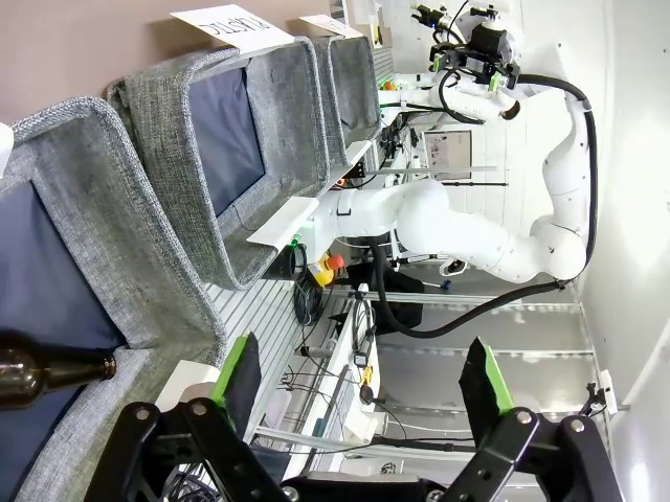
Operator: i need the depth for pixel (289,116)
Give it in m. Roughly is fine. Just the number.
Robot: 0.5
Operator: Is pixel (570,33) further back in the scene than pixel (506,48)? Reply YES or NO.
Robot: YES
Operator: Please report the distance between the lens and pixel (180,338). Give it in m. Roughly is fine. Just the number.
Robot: 0.3
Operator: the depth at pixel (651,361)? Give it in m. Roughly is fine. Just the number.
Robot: 2.0
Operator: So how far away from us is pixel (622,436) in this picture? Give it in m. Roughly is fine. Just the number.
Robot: 2.1
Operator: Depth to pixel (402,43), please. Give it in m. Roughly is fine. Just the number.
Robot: 2.6
